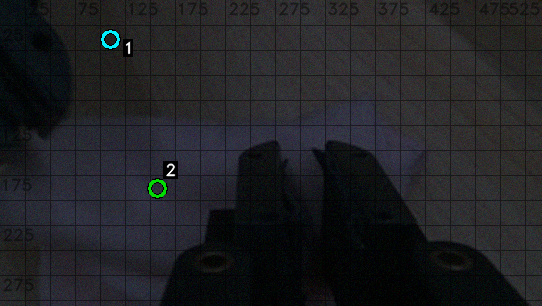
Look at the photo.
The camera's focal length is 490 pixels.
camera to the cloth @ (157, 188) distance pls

96 millimetres.

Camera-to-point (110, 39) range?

162 millimetres.

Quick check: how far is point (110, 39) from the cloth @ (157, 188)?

85 millimetres.

